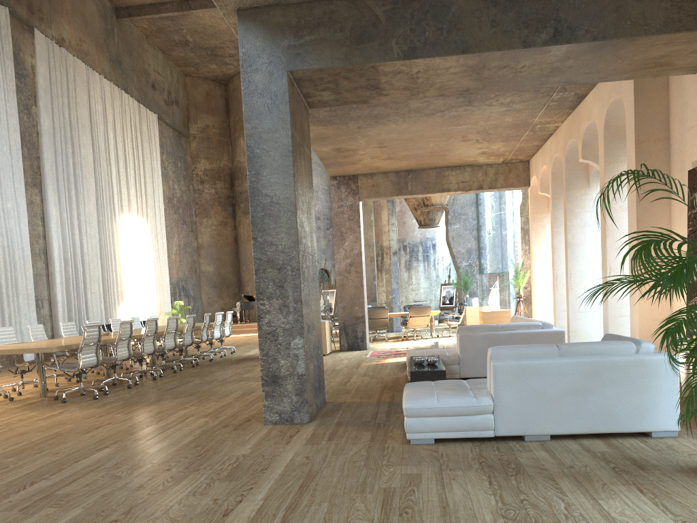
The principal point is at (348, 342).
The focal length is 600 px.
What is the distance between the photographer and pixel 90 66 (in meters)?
18.7

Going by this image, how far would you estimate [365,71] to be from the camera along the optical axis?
5566 mm

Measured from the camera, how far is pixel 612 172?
7926 mm

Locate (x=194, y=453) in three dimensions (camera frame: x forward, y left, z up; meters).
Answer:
(4.78, 1.23, -0.88)

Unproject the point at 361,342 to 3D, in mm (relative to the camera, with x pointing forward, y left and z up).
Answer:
(13333, -281, -10)

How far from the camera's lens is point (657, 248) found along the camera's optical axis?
11.8 ft

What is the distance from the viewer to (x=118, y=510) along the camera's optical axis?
350 centimetres

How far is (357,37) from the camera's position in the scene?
17.7 ft

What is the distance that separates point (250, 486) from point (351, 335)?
961cm

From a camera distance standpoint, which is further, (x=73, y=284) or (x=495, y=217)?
(x=495, y=217)

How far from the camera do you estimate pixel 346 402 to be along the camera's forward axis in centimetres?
671

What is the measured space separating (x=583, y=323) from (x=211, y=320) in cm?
2064

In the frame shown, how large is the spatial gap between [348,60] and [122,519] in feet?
14.1

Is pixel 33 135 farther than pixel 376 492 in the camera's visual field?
Yes

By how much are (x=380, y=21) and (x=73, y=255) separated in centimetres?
1422

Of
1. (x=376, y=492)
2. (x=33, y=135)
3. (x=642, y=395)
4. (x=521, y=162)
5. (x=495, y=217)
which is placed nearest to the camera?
(x=376, y=492)

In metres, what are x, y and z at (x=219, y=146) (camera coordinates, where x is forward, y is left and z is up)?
(27.95, 6.03, 9.17)

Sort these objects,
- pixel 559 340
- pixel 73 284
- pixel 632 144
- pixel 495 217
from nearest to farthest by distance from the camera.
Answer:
pixel 632 144
pixel 559 340
pixel 73 284
pixel 495 217

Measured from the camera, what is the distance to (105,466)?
4509 millimetres

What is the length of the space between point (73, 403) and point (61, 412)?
68cm

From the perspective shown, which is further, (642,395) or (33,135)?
(33,135)

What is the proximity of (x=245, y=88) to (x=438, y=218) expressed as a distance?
17.1 m

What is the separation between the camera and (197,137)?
89.5 feet
